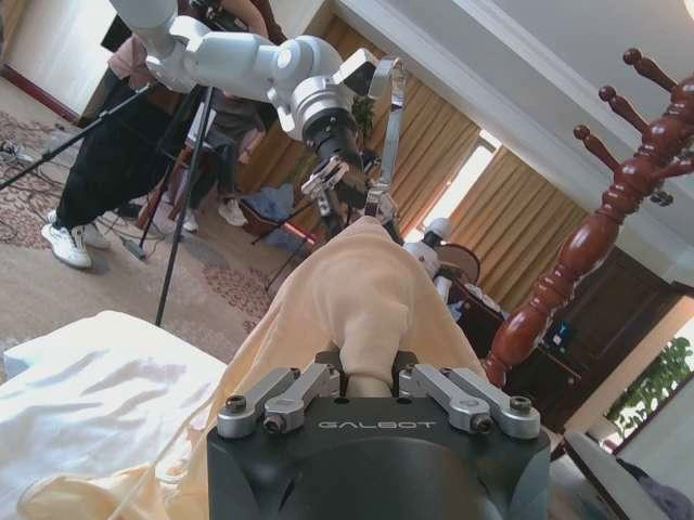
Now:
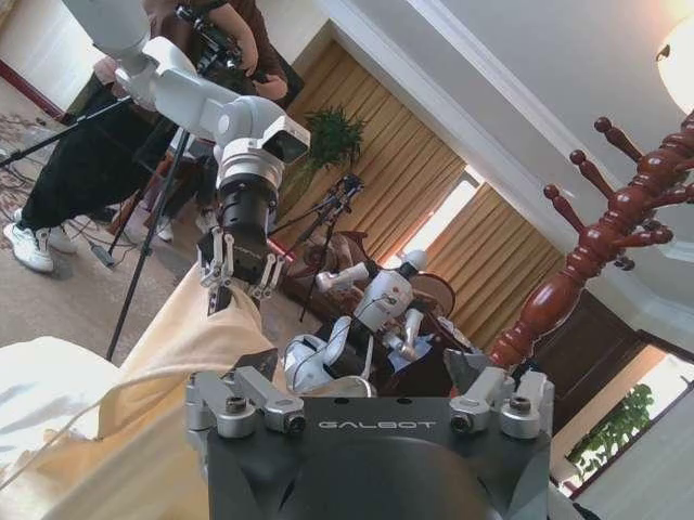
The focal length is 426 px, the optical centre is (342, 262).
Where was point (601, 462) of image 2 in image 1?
[641, 418]
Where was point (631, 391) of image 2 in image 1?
[668, 345]
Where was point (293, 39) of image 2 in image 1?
[296, 17]
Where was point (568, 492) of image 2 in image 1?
[609, 450]
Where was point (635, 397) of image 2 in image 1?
[673, 350]
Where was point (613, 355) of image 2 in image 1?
[647, 310]
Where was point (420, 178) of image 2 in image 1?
[435, 148]
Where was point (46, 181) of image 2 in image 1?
[75, 180]
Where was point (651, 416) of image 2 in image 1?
[690, 368]
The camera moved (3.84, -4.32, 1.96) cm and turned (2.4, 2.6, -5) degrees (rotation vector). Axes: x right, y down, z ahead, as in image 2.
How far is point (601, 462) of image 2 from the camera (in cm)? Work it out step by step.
In image 1: (641, 418)
Lens distortion: small
Corrected for the turn = (641, 418) rotated by (-2.4, -2.6, 5) degrees = (603, 458)
Shift in y = 458 - 462 = -4 px, too small to triangulate
Depth by eye ≈ 502.3 cm
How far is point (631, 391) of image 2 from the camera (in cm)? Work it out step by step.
In image 1: (668, 345)
Lens distortion: small
Corrected for the turn = (668, 345) rotated by (-2.4, -2.6, 5) degrees = (633, 387)
Shift in y = 387 - 391 = -4 px, too small to triangulate
Depth by eye ≈ 458.8 cm
